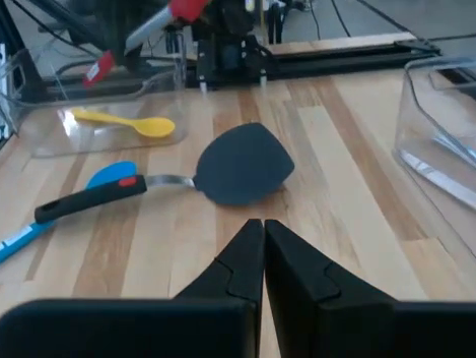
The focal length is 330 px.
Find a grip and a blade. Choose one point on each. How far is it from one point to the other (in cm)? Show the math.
Grip: pixel (129, 186), depth ~ 35.7 cm
Blade: pixel (446, 183), depth ~ 36.5 cm
Offset in the image plane ~ 35.0 cm
Depth offset = 36.5 - 35.7 = 0.8 cm
Straight-line distance = sqrt(offset in the image plane**2 + depth offset**2) = sqrt(35.0**2 + 0.8**2) = 35.0 cm
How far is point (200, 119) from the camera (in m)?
0.513
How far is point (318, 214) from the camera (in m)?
0.351
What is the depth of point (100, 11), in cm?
38.8
